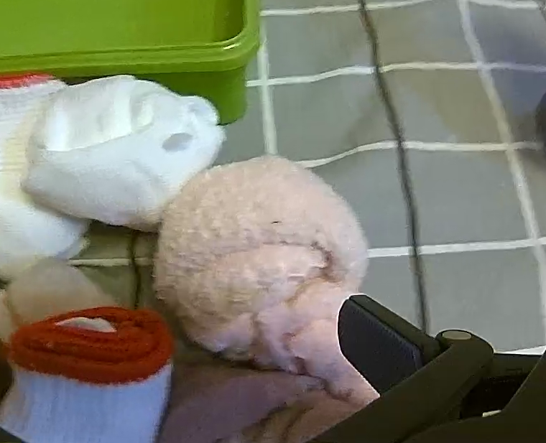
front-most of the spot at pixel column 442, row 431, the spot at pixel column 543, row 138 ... the spot at pixel column 442, row 431
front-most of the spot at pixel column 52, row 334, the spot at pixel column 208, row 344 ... the spot at pixel column 52, row 334
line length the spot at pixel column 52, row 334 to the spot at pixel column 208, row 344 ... 6.4 cm
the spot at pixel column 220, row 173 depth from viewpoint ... 20.5 cm
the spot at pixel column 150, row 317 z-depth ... 19.5 cm
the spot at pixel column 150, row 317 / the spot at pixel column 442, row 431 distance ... 14.7 cm
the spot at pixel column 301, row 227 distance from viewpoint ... 19.7 cm
